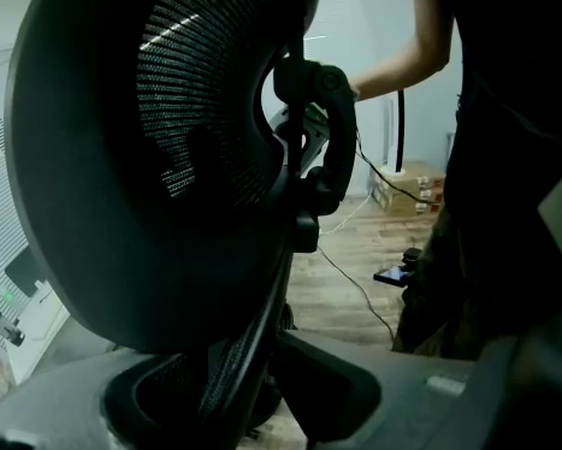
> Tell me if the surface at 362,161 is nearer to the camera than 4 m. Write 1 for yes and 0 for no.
1
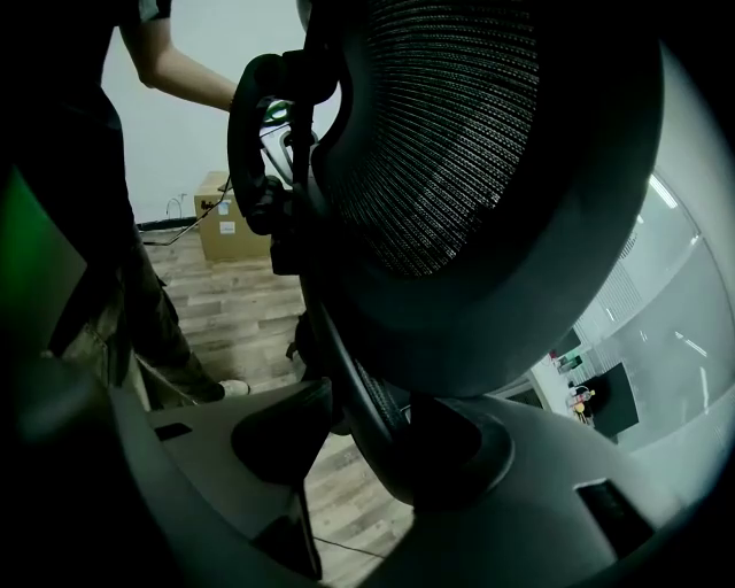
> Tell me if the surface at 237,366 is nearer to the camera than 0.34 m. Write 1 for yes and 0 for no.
0
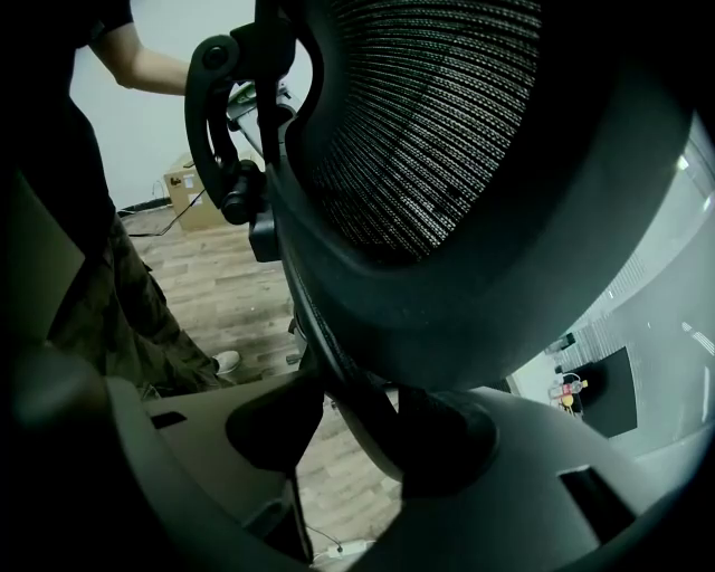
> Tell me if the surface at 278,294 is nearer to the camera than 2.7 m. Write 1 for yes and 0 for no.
1
